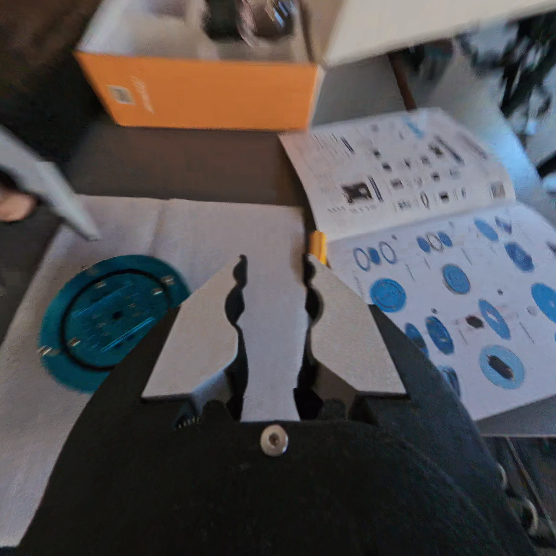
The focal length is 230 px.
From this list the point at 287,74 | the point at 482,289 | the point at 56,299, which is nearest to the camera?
the point at 56,299

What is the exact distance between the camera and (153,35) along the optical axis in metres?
0.36

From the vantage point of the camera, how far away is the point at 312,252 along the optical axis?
0.860ft

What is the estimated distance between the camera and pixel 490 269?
269mm

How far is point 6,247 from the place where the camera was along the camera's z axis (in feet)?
0.84

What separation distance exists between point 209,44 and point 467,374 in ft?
1.69

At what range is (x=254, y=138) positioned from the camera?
354 mm

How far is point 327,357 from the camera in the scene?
7.3cm

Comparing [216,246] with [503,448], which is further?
[503,448]

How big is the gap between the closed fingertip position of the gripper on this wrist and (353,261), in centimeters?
14.9

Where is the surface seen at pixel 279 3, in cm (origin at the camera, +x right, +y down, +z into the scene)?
(0.3, -41.0, 34.8)

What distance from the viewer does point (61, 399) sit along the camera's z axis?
0.20m

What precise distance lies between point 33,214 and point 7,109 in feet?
0.57

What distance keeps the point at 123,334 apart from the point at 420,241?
0.33 metres

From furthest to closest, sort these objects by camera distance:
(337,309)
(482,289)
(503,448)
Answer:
(503,448) → (482,289) → (337,309)

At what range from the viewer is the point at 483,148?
13.31 inches

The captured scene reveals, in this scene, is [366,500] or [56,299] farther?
[56,299]

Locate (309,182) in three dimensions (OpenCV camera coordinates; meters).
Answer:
(0.042, -0.124, 0.303)

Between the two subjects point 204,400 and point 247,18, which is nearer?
point 204,400

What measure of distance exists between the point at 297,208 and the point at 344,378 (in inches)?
10.28

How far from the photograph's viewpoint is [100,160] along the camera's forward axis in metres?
0.32

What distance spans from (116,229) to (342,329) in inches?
11.45

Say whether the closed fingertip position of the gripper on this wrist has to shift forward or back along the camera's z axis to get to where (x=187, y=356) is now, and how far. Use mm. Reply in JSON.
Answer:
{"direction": "back", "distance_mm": 80}

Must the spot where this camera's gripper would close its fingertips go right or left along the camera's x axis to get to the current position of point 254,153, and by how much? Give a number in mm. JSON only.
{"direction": "left", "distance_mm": 33}

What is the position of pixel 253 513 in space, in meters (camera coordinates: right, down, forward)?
(-0.004, 0.041, 0.041)

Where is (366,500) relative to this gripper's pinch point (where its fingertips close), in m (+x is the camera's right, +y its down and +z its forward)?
(0.018, 0.053, -0.111)

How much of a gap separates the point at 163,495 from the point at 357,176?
341 millimetres
